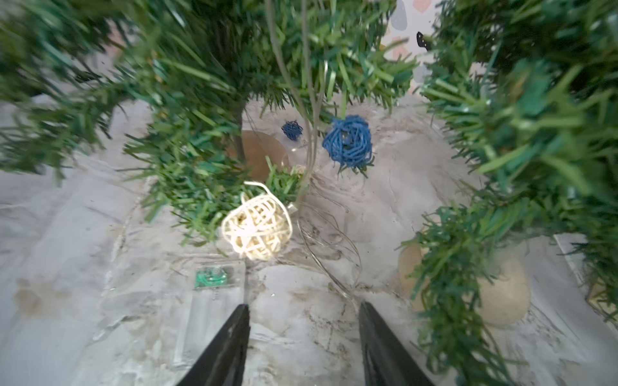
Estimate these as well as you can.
**Question:** Is the blue ball on the gripper's line, within 0.02 m? Return JSON.
**Answer:** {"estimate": false}

**Question:** What is the forward (approach-axis) distance from the jaw tips to the blue ball? (in metres) Return JSON.
**Answer:** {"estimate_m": 0.064}

